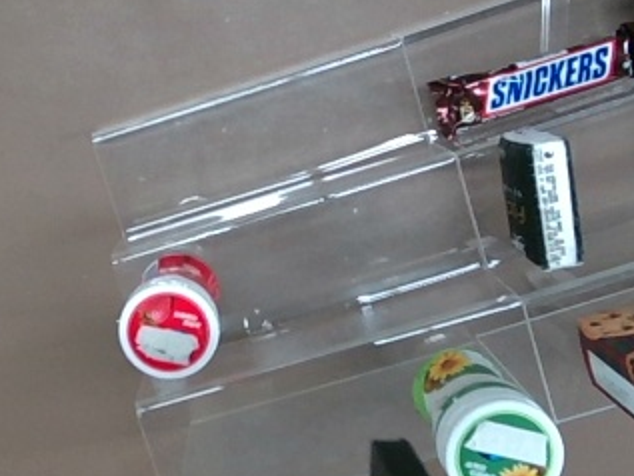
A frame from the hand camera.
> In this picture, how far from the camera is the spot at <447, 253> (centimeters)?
The camera is 60.9 cm from the spot at <447, 253>.
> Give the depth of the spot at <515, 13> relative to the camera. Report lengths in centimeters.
Roughly 57.6 cm.
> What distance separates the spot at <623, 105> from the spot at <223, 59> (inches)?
My estimate is 11.0 in.
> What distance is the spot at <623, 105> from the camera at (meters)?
0.583 m.
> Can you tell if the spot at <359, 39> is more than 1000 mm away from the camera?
no
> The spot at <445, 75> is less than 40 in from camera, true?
yes
